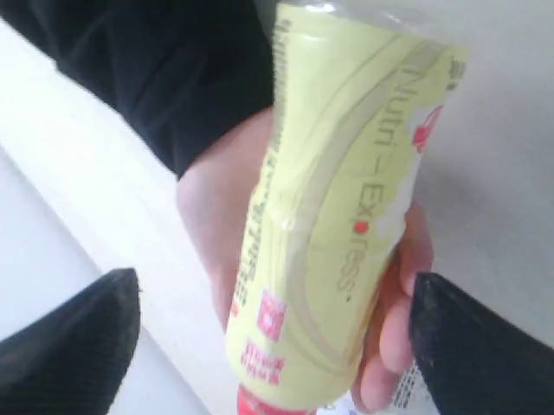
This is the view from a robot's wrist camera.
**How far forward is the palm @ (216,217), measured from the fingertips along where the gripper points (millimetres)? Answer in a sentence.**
For the fingertips to be even with the palm @ (216,217), the arm must advance 86 millimetres.

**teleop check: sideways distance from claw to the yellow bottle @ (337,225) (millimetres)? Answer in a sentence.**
The left/right displacement of the yellow bottle @ (337,225) relative to the tool tip is 18 millimetres right.

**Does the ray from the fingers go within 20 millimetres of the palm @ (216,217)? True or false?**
False.

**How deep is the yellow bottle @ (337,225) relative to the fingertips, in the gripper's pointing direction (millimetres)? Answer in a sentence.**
The yellow bottle @ (337,225) lies ahead of the gripper tips, along the gripper axis, by 25 millimetres.

